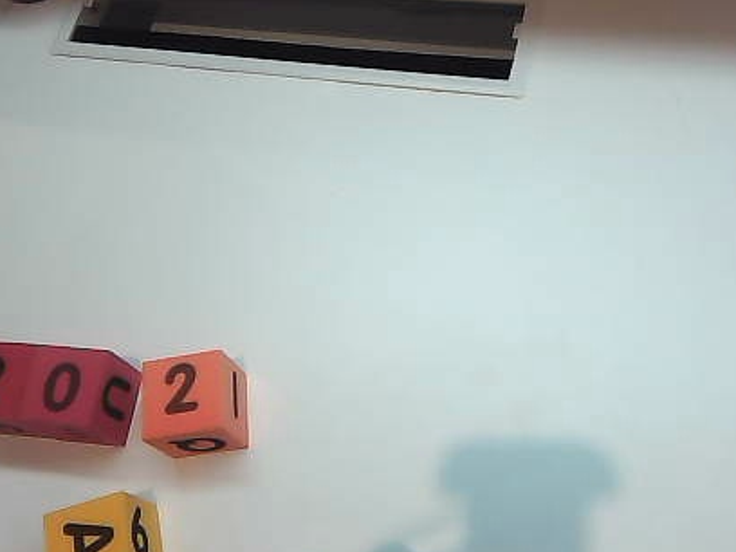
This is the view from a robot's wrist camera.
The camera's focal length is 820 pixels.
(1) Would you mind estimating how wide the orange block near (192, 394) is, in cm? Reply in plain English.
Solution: The width of the orange block near (192, 394) is 6.2 cm.
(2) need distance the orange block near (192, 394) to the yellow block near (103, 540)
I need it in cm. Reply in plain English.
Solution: Measured in 3D, the distance from the orange block near (192, 394) to the yellow block near (103, 540) is 9.6 cm.
